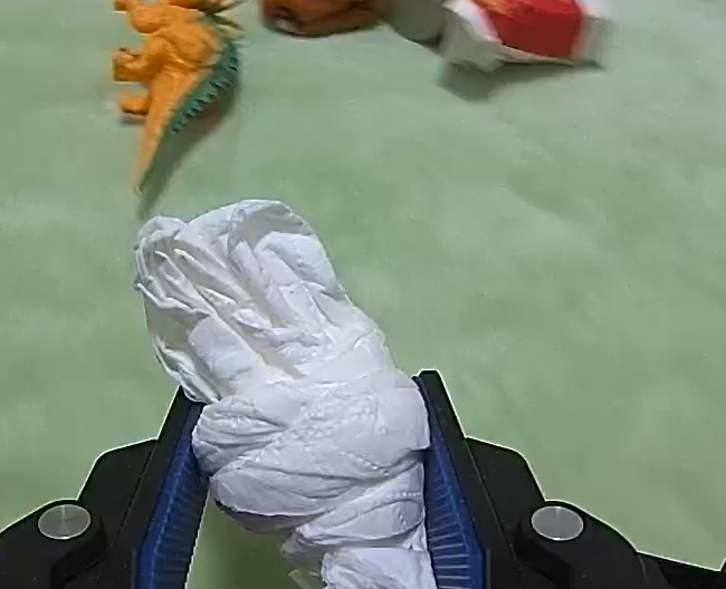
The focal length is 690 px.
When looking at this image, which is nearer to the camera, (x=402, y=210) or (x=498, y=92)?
(x=402, y=210)

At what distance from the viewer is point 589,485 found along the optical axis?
0.606ft

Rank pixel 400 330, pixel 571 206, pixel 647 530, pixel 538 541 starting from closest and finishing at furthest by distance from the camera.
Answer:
pixel 538 541 < pixel 647 530 < pixel 400 330 < pixel 571 206

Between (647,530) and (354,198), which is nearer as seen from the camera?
(647,530)

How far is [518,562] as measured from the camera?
0.07 m

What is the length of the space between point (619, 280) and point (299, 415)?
0.17 m

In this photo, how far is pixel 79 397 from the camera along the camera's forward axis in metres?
0.19

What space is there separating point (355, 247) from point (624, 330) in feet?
0.31

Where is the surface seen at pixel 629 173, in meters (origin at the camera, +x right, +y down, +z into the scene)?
(0.106, -0.046, 0.256)

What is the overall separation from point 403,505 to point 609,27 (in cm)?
26.1

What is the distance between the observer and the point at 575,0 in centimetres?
26.9

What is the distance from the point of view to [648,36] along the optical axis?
314 millimetres

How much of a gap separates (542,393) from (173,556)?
0.14 metres

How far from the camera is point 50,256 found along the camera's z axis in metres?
0.21

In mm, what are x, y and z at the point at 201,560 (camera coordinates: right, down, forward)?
(-40, 69, 165)

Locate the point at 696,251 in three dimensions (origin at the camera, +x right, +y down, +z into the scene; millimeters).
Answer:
(124, -14, 235)

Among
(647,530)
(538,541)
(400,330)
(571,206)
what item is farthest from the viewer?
(571,206)

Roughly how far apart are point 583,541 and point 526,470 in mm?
17

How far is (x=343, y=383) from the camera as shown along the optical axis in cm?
9.6

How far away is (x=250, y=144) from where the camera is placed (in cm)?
24.9

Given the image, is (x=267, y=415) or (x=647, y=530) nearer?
(x=267, y=415)

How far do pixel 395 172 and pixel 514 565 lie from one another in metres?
0.19

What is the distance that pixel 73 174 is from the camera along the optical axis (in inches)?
9.21
